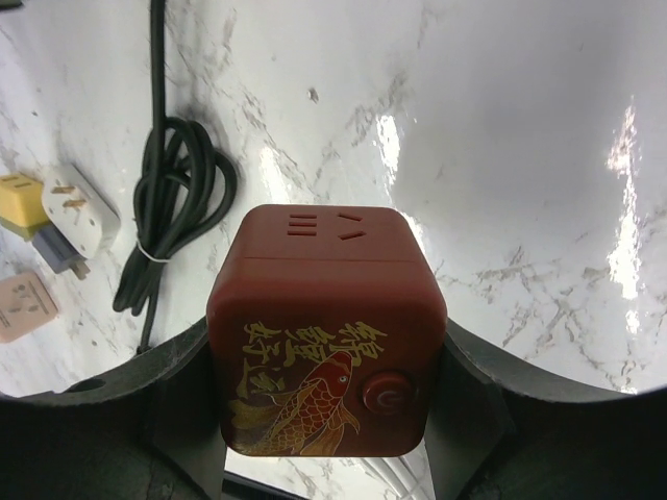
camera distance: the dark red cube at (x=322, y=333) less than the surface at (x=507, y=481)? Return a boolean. false
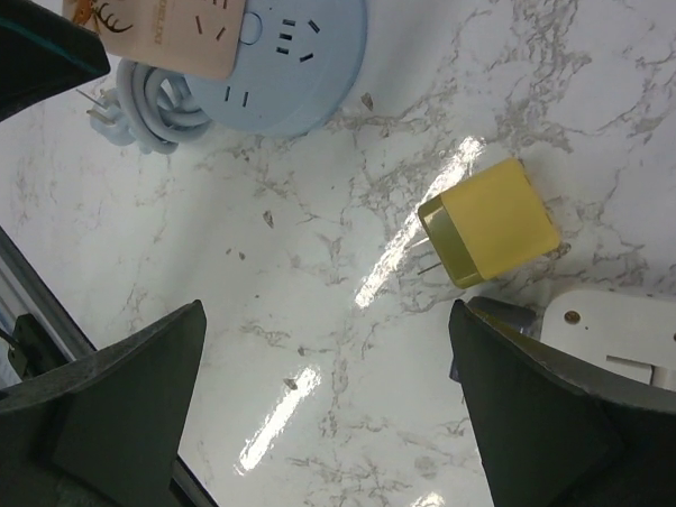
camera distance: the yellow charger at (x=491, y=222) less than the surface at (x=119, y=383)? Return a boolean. false
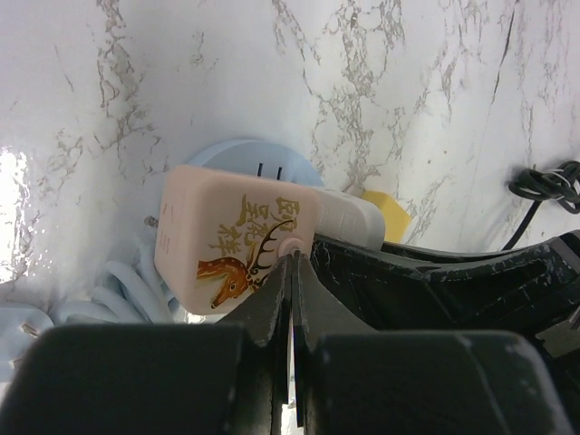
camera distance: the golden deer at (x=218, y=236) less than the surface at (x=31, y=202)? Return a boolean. true
